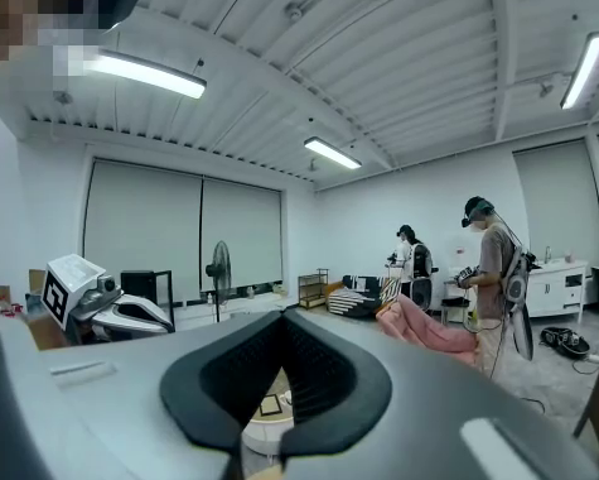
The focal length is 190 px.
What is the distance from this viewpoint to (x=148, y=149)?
2220mm

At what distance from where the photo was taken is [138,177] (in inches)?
91.82

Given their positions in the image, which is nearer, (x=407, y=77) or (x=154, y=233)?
(x=407, y=77)

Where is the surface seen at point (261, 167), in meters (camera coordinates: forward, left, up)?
(3.730, 0.778, 1.503)

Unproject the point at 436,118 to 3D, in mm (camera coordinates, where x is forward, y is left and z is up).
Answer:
(2070, -1965, 1648)

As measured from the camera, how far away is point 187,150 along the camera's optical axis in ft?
8.590

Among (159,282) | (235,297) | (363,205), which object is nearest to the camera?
(159,282)

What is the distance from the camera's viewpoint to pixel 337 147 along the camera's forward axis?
300.1cm

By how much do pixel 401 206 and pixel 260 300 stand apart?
131.68 inches

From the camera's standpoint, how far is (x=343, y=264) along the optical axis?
174.57 inches

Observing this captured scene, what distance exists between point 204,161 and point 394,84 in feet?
9.861

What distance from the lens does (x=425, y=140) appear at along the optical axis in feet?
8.899

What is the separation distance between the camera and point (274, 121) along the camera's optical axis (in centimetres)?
224.5

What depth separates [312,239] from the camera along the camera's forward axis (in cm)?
473.0

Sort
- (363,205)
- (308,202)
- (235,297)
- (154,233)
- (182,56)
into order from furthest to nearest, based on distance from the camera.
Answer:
1. (308,202)
2. (363,205)
3. (235,297)
4. (154,233)
5. (182,56)

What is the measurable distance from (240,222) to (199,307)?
1.738 meters

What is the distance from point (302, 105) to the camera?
66.44 inches

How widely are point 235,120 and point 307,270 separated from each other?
3499 mm

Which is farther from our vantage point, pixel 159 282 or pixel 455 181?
pixel 455 181

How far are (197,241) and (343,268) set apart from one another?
3.180 m

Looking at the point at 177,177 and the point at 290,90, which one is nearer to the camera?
the point at 290,90

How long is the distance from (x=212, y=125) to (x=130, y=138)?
4.343 feet

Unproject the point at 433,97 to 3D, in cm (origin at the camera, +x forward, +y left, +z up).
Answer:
(169.3, -164.6, 165.0)
